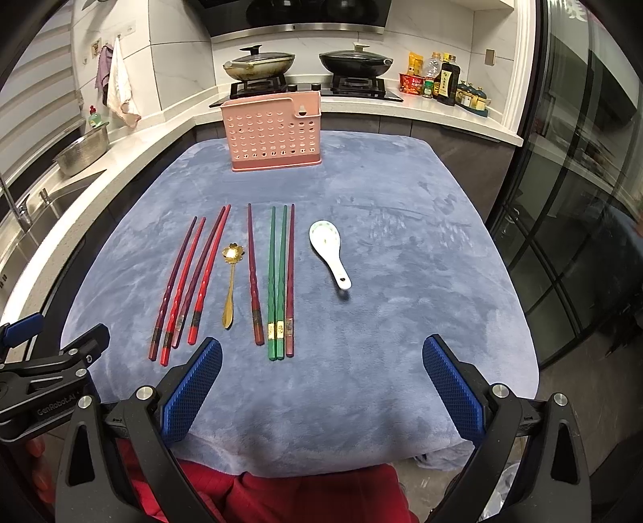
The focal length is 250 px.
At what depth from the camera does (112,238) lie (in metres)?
0.349

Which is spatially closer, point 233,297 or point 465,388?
point 465,388

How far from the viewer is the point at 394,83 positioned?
1032 mm

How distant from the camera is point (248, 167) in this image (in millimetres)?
459

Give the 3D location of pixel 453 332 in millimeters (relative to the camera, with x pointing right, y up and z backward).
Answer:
(141, -68, -238)

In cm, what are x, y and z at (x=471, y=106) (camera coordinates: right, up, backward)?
(71.8, 79.3, -85.3)

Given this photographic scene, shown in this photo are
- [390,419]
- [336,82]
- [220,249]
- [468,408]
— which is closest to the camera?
[468,408]

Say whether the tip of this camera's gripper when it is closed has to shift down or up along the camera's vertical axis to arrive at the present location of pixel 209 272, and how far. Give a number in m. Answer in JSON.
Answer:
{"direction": "up", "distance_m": 0.034}

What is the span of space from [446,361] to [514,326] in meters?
0.240

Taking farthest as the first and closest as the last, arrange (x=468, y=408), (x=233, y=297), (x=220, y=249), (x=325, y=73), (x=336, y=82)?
(x=325, y=73)
(x=336, y=82)
(x=220, y=249)
(x=233, y=297)
(x=468, y=408)

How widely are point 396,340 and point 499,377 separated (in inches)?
5.03

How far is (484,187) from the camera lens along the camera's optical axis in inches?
35.87

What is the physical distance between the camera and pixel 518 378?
0.635 ft

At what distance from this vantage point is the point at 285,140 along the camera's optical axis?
422mm

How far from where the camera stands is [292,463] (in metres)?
0.163

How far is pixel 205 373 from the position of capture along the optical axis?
92 millimetres

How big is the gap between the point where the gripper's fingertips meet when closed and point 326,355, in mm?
109

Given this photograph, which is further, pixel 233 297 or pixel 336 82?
pixel 336 82

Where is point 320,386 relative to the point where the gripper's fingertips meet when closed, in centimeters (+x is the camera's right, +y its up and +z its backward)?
(-0.3, -6.8, -7.9)

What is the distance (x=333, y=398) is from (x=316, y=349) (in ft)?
0.167

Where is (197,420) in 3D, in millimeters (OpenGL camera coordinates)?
(-118, -140, -180)

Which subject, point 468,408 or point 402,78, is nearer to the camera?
point 468,408

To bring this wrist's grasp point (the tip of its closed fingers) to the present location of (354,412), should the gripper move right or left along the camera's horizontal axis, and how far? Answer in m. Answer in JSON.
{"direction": "right", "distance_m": 0.026}

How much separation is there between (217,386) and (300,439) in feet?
0.302

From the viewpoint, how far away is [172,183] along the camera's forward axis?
17.85 inches

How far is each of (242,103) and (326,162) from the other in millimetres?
208

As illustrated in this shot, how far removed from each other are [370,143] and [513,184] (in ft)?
2.727
